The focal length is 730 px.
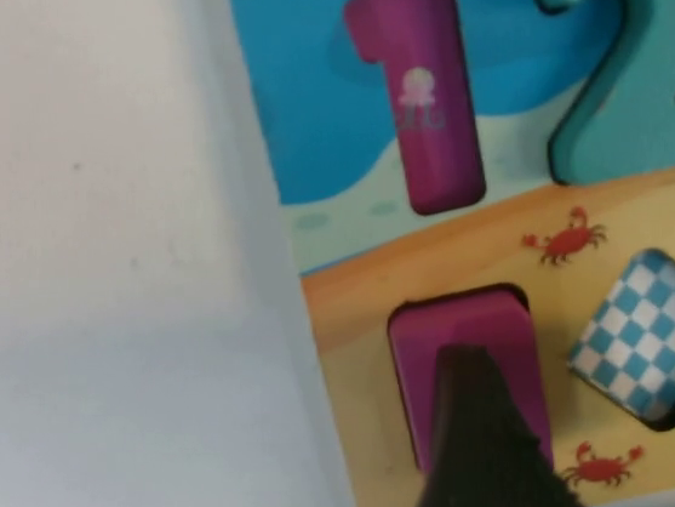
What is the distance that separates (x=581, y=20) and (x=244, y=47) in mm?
51

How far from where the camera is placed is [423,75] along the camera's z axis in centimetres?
11.4

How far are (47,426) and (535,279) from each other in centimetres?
9.0

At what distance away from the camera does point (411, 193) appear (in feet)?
0.389

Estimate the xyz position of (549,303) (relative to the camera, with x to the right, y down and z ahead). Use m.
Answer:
(0.035, 0.008, 0.123)

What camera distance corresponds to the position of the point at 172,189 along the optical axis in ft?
0.406

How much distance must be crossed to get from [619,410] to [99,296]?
0.302 ft

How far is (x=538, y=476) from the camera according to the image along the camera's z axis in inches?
2.94

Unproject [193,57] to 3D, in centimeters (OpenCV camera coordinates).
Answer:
(-2.3, -3.2, 11.9)

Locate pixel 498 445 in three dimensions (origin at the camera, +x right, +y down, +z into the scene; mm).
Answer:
(17, 21, 81)

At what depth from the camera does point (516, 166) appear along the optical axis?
11.8 cm

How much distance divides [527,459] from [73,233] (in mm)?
84

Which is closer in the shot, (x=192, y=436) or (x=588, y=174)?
(x=588, y=174)

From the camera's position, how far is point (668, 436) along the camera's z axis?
0.132 m

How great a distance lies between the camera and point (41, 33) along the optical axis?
11.7 centimetres

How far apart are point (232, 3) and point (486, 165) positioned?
4.7 cm

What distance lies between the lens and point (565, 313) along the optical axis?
124 mm

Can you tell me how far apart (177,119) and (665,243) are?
0.269 feet

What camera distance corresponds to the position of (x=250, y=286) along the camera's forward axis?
12.8 centimetres
